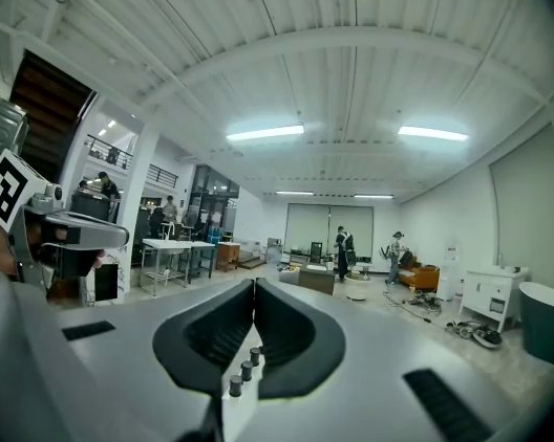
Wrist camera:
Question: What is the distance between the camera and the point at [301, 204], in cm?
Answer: 571.4 cm.

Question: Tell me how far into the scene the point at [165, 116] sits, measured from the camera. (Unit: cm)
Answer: 187.2 cm.

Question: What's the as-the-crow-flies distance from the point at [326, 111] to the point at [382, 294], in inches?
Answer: 156.6 in.

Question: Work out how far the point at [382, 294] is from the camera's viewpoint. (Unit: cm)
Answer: 329.1 cm.

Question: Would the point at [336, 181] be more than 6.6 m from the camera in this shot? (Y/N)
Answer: N.

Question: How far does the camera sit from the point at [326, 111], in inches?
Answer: 72.5 in.

